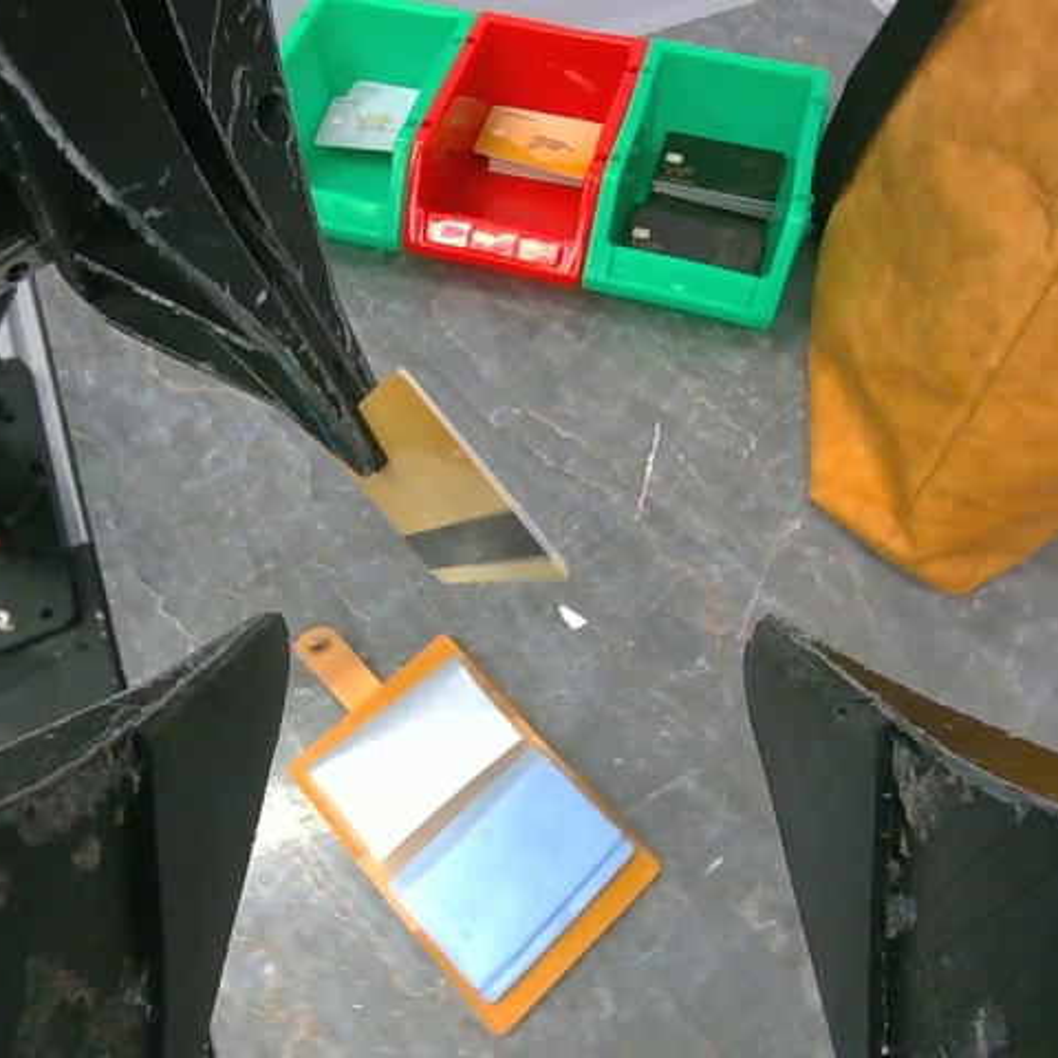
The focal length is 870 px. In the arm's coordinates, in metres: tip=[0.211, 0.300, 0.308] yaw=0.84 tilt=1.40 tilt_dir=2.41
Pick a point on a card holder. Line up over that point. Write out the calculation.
Card holder: at (501, 860)
Spot straight below the gripper: (514, 875)
Gap right in the picture ≈ -0.006 m
Gap up in the picture ≈ 0.007 m
Picture right, in the arm's axes = (cos(yaw), sin(yaw)) = (cos(0.84), sin(0.84)) = (0.667, 0.745)
Picture up, in the arm's axes = (-sin(yaw), cos(yaw)) = (-0.745, 0.667)
Move = gap right * picture right + gap up * picture up = -0.006 * (0.667, 0.745) + 0.007 * (-0.745, 0.667) = (-0.009, 0.000) m
Goal = tip + move = (0.211, 0.300) + (-0.009, 0.000) = (0.202, 0.300) m
Length of the move = sqrt((-0.009)^2 + 0.000^2) = 0.009 m
Lined up before moving (within 0.02 m)? 0.009 < 0.02, so yes
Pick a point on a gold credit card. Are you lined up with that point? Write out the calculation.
Gold credit card: at (433, 490)
Spot straight below the gripper: (514, 875)
Gap right in the picture ≈ -0.018 m
Gap up in the picture ≈ 0.051 m
Picture right, in the arm's axes = (cos(yaw), sin(yaw)) = (cos(0.84), sin(0.84)) = (0.667, 0.745)
Picture up, in the arm's axes = (-sin(yaw), cos(yaw)) = (-0.745, 0.667)
Move = gap right * picture right + gap up * picture up = -0.018 * (0.667, 0.745) + 0.051 * (-0.745, 0.667) = (-0.050, 0.021) m
Goal = tip + move = (0.211, 0.300) + (-0.050, 0.021) = (0.161, 0.321) m
Length of the move = sqrt((-0.050)^2 + 0.021^2) = 0.054 m
Lined up (within 0.02 m)? 0.054 >= 0.02, so no
